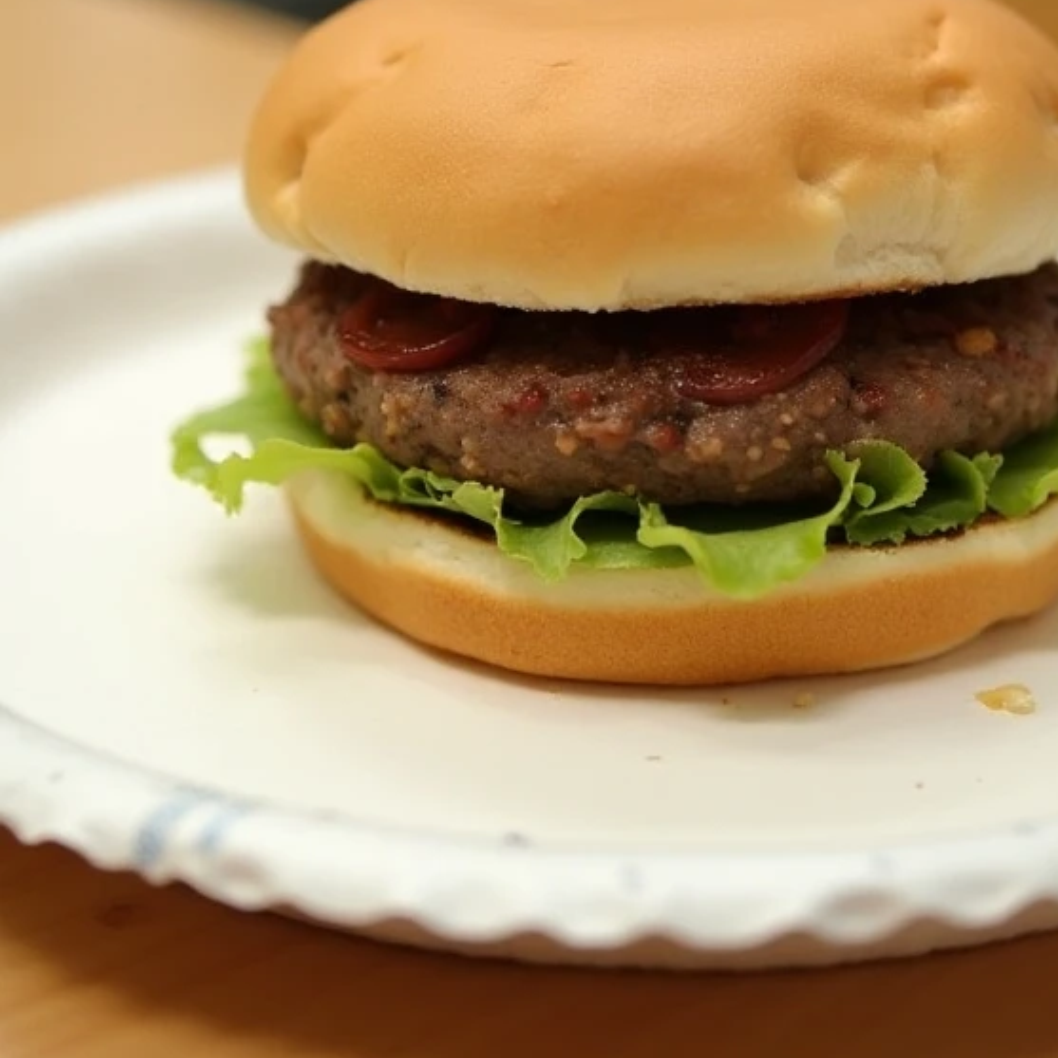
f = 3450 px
**Please, the length of the bottom bun seen at (677, 599)?**
88 mm

**Estimate depth: the red tomato slice seen at (762, 350).**
416 mm

**What's the distance to the top bun seen at (677, 133) from the camera position?**
405 mm

**What is the depth value of the hamburger?**
424 mm

